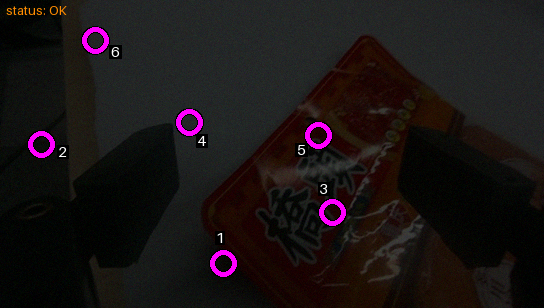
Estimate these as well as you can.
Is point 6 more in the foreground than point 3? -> No
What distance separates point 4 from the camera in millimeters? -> Maybe 149 millimetres.
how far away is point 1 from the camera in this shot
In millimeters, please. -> Maybe 115 millimetres.
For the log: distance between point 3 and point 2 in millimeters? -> That's roughly 1074 millimetres.
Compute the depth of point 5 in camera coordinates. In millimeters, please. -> Looks like 154 millimetres.
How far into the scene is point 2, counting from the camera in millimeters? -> Maybe 882 millimetres.
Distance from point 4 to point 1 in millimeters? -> I get 75 millimetres.
